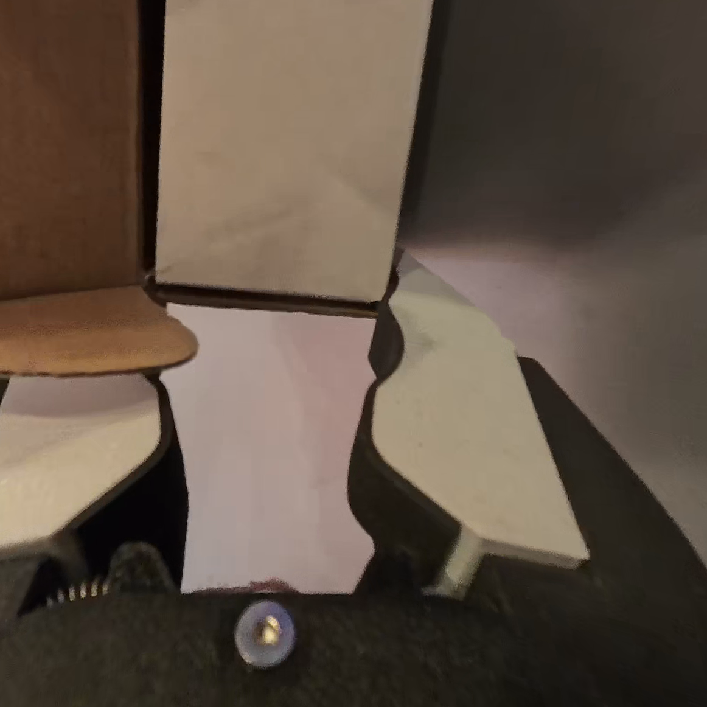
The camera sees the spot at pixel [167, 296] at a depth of 97 millimeters.
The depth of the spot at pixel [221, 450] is 284 millimeters.
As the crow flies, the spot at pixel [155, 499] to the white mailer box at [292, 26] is 84 millimeters.
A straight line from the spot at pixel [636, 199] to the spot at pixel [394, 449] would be 106 millimeters long.
